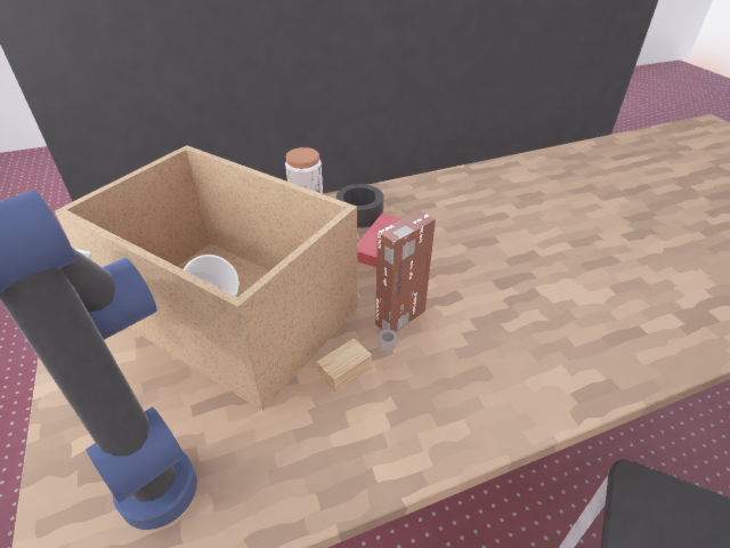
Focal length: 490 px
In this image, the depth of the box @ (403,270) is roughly 76.5 centimetres.
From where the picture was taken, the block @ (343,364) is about 75.7 centimetres away.
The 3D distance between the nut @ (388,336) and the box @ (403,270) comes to 13.4 centimetres.
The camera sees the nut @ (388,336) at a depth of 83.4 centimetres.
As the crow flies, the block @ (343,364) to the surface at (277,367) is 10.3 centimetres.
